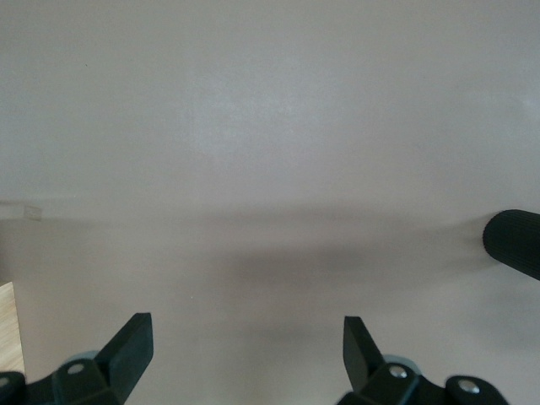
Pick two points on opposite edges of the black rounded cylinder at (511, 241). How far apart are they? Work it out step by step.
Physical size: about 9.5 cm
Endpoints: (511, 210), (511, 267)
Size in pixels = 267 - 210 = 57 px
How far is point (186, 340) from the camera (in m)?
0.579
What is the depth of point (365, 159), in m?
0.536
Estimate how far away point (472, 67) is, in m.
0.517
